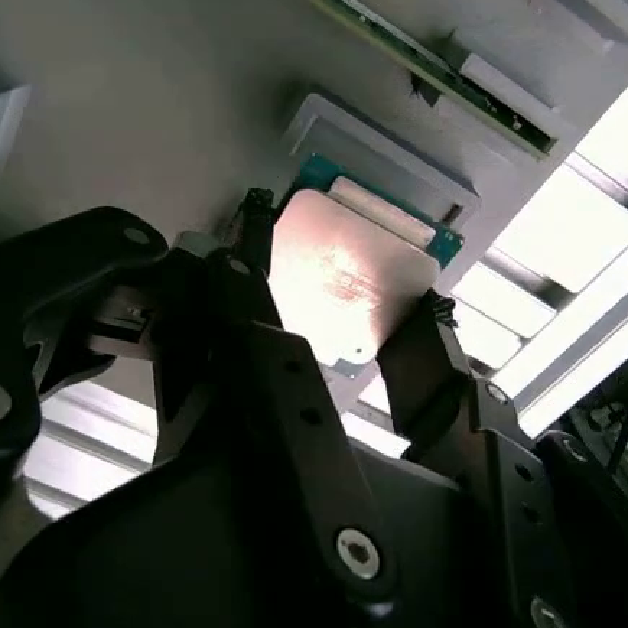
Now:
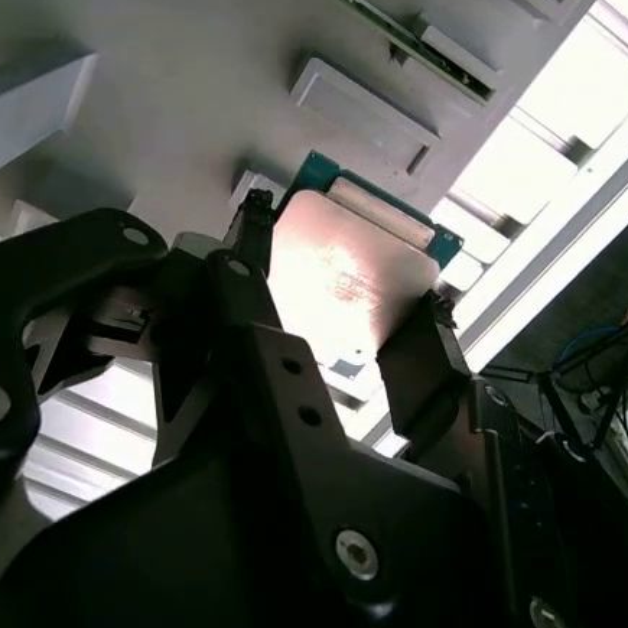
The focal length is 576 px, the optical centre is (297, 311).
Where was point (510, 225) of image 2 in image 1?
[555, 293]
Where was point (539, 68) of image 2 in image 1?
[608, 105]
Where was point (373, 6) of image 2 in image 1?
[392, 25]
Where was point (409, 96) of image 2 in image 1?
[436, 139]
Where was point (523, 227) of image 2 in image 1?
[572, 295]
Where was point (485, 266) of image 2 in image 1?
[525, 340]
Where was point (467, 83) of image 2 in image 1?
[517, 128]
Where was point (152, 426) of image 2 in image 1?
hidden
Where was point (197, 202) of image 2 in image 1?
hidden
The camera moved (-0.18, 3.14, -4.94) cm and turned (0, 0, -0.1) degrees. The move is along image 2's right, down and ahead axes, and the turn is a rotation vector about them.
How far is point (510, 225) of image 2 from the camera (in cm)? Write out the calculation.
Same point in image 1: (555, 293)
Lens distortion: small
With the camera's turn undone = (555, 293) rotated by (0, 0, 0.1) degrees = (555, 293)
Parallax in y = 293 - 225 = 68 px
Pixels from centre = 293 - 311 = -18 px
Depth = (focal length × move down - pixels from centre × move ahead) / parallax = (576 × 3.14 - (-18) × (-4.94)) / 68 = (1808.64 - 88.92) / 68 = 1719.72 / 68 = 25.3 cm
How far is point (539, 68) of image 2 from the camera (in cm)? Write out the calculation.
Same point in image 1: (608, 105)
Lens distortion: small
With the camera's turn undone = (608, 105) rotated by (0, 0, 0.1) degrees = (608, 106)
Parallax in x = 608 - 539 = 69 px
Pixels from centre = 608 - 297 = 311 px
Depth = (focal length × move right - pixels from centre × move ahead) / parallax = (576 × (-0.18) - 311 × (-4.94)) / 69 = (-103.68 - (-1536.34)) / 69 = 1432.66 / 69 = 20.8 cm
